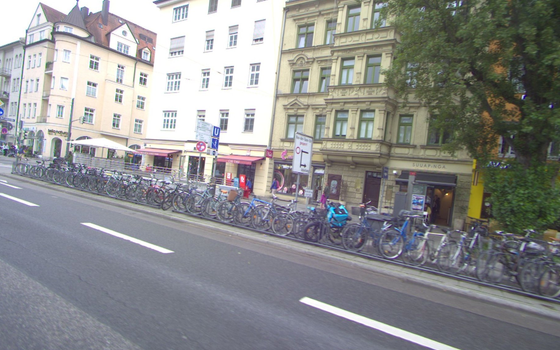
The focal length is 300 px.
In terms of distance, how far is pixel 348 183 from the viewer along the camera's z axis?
2038cm

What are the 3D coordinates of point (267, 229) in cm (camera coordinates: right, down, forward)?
(-36, 153, 882)

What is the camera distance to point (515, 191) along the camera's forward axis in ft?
32.4

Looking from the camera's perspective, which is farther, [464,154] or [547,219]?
[464,154]

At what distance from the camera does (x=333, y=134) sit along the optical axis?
20.1 m

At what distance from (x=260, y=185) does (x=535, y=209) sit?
17.6 meters

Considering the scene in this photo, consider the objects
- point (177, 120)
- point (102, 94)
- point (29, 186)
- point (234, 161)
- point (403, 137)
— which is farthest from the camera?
point (102, 94)

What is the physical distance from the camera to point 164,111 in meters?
31.2

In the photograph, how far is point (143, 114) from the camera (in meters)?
51.6

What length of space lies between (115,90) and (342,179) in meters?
42.2

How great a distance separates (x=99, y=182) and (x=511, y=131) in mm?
15723

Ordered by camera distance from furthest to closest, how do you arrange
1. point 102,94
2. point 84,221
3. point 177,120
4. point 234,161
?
point 102,94 → point 177,120 → point 234,161 → point 84,221

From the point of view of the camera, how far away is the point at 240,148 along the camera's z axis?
83.6ft

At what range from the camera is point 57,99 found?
43192 millimetres

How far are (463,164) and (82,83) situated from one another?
49433mm

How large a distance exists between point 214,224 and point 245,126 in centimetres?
1730

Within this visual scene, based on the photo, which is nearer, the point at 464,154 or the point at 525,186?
the point at 525,186

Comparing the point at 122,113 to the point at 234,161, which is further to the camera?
the point at 122,113

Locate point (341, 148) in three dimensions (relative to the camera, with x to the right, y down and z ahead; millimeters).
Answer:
(3934, -1638, 19678)

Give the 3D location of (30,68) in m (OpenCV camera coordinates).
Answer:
(-40.15, -16.36, 49.49)

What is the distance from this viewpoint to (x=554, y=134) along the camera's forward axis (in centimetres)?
835

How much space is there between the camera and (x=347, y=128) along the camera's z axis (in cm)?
1985

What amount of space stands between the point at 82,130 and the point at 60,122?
274 centimetres
